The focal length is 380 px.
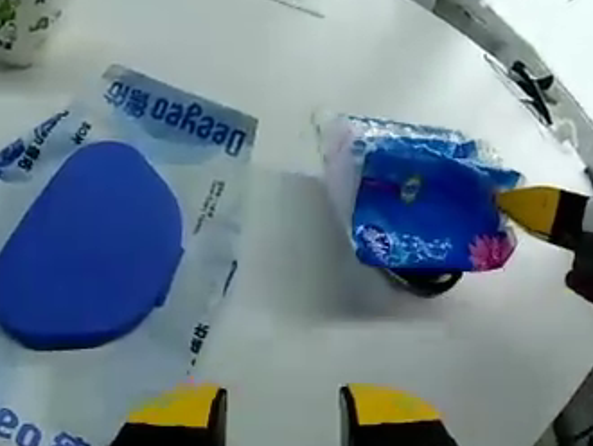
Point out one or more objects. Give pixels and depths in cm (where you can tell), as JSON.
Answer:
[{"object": "flat blue Deeyeo bag", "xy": [94, 252], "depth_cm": 14.6}, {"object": "coiled black cable", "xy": [432, 281]}, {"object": "blue flowered tissue pack", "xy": [417, 193], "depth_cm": 21.2}]

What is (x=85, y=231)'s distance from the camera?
0.149 metres

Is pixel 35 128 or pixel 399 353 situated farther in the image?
pixel 399 353

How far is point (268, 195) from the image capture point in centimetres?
23.3

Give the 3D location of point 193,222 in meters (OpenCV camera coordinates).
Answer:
(-0.051, 0.000, 0.184)

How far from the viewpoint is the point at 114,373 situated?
0.414 ft

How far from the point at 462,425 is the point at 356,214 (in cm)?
15.6

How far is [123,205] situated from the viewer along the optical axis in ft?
0.543

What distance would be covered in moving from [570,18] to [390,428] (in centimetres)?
286.4

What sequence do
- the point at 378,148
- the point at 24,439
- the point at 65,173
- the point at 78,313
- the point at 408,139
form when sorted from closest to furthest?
the point at 24,439, the point at 78,313, the point at 65,173, the point at 378,148, the point at 408,139

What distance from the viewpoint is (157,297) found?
0.152m

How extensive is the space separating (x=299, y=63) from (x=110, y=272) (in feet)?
0.952

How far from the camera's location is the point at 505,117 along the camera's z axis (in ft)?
2.446

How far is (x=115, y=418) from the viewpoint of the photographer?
4.54 inches

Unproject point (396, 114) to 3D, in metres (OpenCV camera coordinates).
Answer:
(0.112, -0.121, 0.403)

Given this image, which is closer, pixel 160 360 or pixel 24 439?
pixel 24 439

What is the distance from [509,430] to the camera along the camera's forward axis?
0.221 m

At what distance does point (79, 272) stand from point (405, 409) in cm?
13.1
